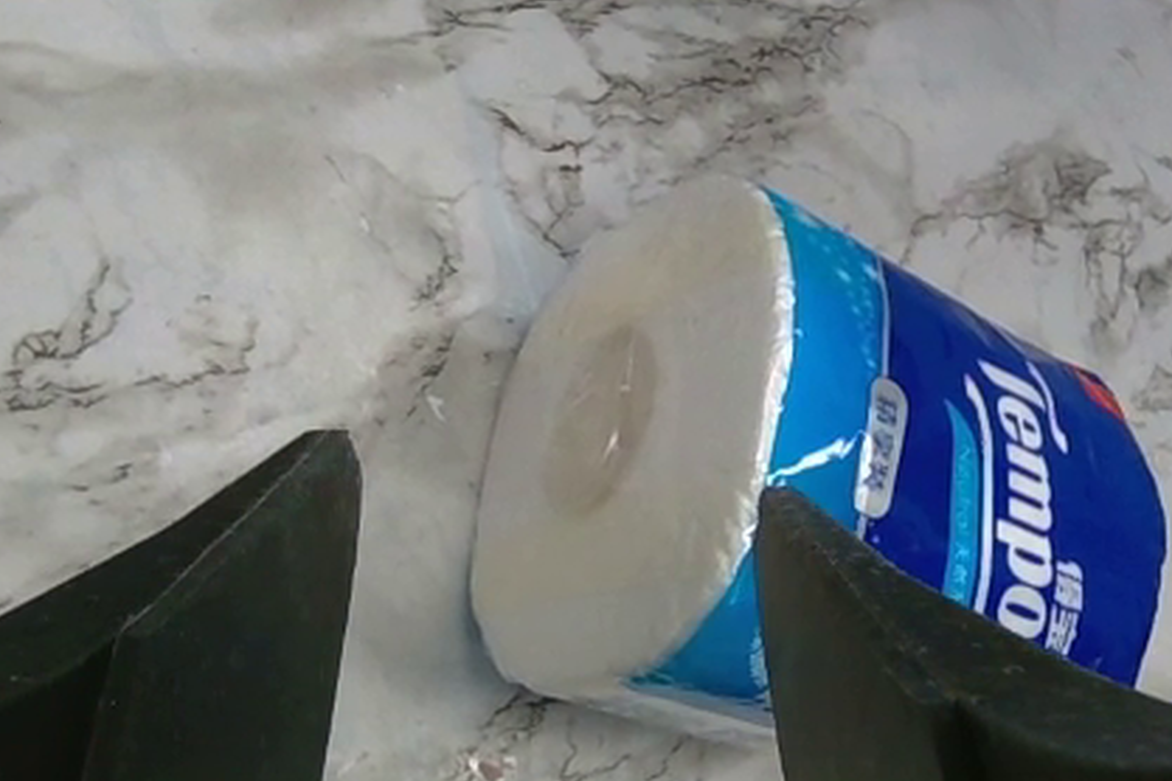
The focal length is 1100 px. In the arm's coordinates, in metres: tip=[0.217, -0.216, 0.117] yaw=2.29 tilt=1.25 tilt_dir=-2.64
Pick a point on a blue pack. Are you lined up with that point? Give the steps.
Blue pack: pixel (973, 453)
Where the gripper would land if it went straight down: (299, 593)
Offset right in the image: about 0.087 m
Offset up in the image: about 0.019 m
Image right, in the arm's axes = (cos(yaw), sin(yaw)) = (cos(2.29), sin(2.29)) = (-0.659, 0.752)
Image up, in the arm's axes = (-sin(yaw), cos(yaw)) = (-0.752, -0.659)
Move = offset right * image right + offset up * image up = 0.087 * (-0.659, 0.752) + 0.019 * (-0.752, -0.659) = (-0.072, 0.053) m
Target = tip + move = (0.217, -0.216) + (-0.072, 0.053) = (0.145, -0.163) m
Distance to move = sqrt((-0.072)^2 + 0.053^2) = 0.089 m
Lined up (within 0.02 m)? 0.089 >= 0.02, so no
